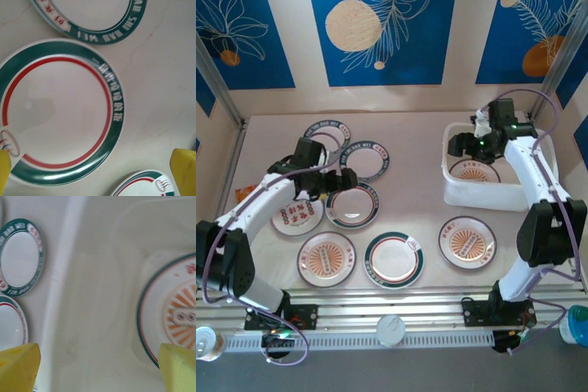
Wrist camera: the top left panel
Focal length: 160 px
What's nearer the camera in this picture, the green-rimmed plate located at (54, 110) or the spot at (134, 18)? green-rimmed plate located at (54, 110)
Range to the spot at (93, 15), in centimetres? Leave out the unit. 22.0
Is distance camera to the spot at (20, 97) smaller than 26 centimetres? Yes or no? Yes.
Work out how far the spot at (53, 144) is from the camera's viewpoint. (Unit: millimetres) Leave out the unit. 205
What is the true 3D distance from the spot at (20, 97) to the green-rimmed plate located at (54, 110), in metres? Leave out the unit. 0.045
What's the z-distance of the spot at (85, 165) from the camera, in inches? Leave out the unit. 8.6
